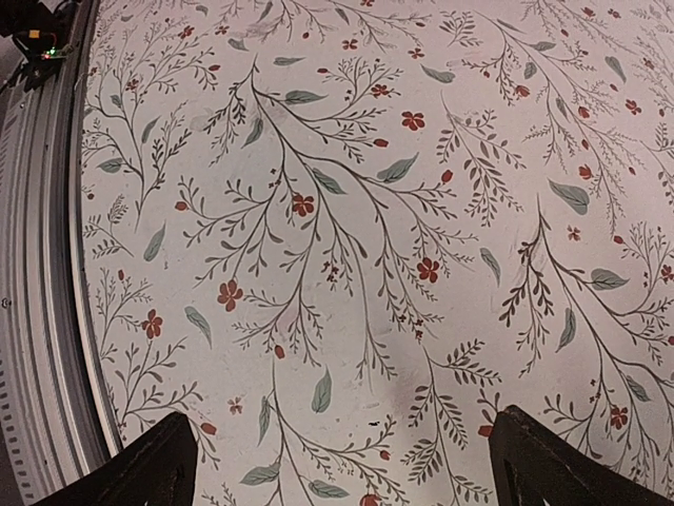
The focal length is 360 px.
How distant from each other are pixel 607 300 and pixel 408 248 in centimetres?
13.7

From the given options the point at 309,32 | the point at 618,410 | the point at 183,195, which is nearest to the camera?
the point at 618,410

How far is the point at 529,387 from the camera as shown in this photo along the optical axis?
0.18 m

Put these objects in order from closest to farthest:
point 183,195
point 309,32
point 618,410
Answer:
1. point 618,410
2. point 183,195
3. point 309,32

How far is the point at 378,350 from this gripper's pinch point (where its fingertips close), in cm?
10.6

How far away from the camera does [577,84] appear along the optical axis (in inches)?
8.89

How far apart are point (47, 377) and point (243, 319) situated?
0.20 metres

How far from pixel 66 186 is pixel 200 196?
0.17m

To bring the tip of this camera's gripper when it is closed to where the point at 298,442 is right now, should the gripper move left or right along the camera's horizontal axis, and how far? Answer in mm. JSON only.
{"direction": "left", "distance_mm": 25}

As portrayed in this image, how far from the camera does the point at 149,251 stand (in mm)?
235

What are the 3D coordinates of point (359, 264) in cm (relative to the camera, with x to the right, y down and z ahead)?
(1.2, 0.8, 21.2)

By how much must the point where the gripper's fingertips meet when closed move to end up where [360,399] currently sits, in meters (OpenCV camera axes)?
(0.011, 0.032, 0.098)

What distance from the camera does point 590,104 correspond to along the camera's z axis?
22.0cm

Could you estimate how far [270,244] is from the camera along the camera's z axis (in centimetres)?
22.3

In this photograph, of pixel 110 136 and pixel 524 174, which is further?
pixel 110 136

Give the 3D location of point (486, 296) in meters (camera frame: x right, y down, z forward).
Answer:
(0.086, 0.027, 0.197)

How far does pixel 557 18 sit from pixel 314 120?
0.850 ft

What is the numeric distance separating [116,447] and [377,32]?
39.4 centimetres

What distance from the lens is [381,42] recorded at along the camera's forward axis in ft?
0.84

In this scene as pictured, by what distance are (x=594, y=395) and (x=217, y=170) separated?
11.59 inches

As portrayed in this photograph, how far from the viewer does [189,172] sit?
247 mm

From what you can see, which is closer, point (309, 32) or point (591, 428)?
point (591, 428)

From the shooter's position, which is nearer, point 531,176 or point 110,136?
point 531,176

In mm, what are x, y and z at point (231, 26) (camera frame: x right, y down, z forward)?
(-103, -214, 289)

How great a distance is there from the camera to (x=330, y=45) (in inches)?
10.35

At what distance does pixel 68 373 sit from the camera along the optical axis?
0.733 ft

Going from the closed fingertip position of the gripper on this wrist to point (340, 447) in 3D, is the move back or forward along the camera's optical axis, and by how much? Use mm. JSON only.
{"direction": "forward", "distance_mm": 91}
